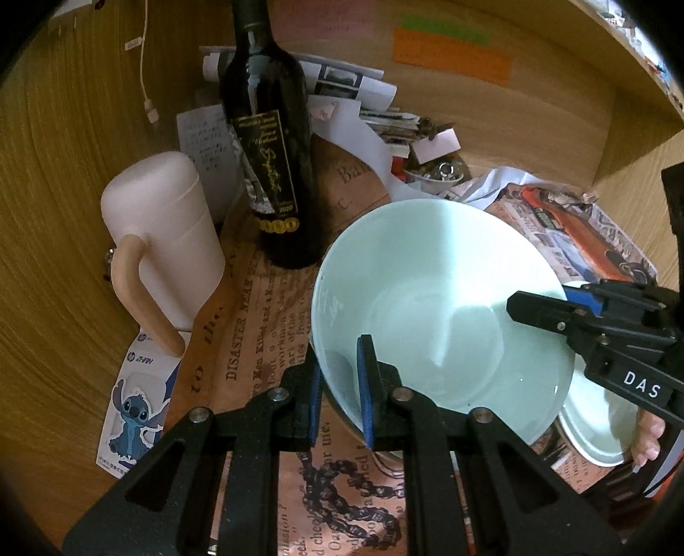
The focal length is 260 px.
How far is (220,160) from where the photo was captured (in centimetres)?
24.7

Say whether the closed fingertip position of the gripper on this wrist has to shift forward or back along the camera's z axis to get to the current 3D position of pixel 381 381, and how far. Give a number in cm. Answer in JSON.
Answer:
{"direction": "back", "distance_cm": 4.3}

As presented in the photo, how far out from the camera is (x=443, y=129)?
1.047 ft

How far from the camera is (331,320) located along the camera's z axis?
12.5 cm

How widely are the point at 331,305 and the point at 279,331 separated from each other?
0.110m

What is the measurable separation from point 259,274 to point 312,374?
201 millimetres

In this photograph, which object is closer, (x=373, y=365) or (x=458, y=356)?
(x=373, y=365)

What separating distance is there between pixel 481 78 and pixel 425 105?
117 mm

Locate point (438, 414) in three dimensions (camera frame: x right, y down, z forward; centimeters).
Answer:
(2.8, 4.1, 6.6)

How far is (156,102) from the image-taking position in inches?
6.25

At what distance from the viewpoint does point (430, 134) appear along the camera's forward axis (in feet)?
1.015

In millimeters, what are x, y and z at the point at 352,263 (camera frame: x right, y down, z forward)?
(5, -7, 142)

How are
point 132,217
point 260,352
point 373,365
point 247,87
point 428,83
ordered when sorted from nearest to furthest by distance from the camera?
1. point 373,365
2. point 132,217
3. point 247,87
4. point 260,352
5. point 428,83

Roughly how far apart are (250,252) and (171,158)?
0.146 metres

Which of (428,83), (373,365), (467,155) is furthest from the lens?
(467,155)

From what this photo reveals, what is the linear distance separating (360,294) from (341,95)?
8.99 inches

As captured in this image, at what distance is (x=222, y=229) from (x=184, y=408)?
190 millimetres

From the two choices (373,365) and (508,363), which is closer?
(373,365)

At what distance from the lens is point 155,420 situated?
0.129 meters

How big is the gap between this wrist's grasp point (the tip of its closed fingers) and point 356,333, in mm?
18

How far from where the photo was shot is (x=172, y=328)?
157 mm

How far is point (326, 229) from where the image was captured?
28.8 cm

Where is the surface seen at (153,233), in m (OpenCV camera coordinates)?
(-0.121, -0.027, 0.135)

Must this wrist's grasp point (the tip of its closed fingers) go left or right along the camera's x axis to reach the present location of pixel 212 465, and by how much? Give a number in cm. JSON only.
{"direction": "left", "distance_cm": 3.6}

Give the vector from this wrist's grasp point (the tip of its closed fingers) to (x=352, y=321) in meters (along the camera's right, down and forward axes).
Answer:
(0.006, -0.009, 0.015)

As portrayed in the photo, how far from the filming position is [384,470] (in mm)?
133

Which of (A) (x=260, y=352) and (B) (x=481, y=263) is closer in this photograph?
(B) (x=481, y=263)
